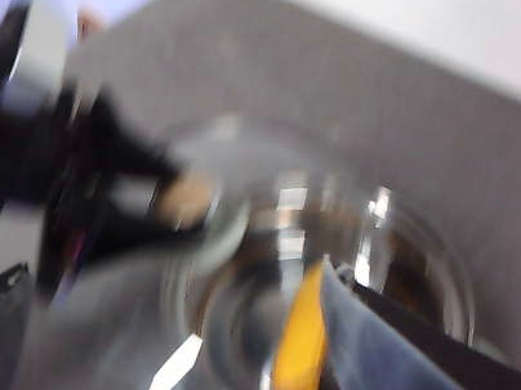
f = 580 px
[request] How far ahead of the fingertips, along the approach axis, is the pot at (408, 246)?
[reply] Close to 31.9 centimetres.
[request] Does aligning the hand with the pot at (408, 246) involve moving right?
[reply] Yes.
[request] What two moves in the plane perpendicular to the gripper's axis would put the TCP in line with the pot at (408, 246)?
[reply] Move 18.3 centimetres to the right and 16.3 centimetres down.
